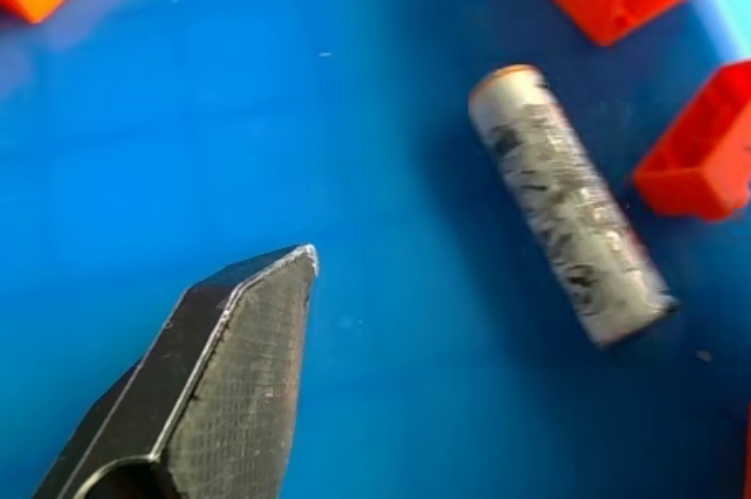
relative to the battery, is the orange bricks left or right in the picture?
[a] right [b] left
a
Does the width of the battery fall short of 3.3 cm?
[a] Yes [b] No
a
